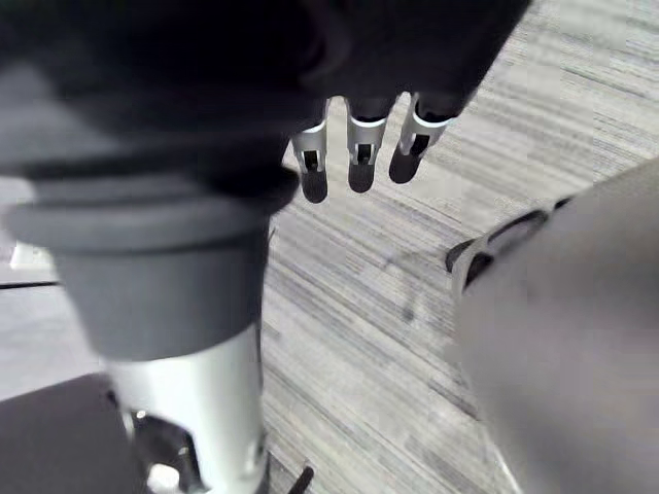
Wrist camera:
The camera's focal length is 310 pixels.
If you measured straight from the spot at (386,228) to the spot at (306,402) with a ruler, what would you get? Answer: 0.429 m
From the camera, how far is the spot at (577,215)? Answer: 0.129 m
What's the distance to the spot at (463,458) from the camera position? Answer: 0.583 m
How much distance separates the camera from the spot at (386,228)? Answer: 0.645 m
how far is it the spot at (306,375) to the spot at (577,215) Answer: 0.661 m
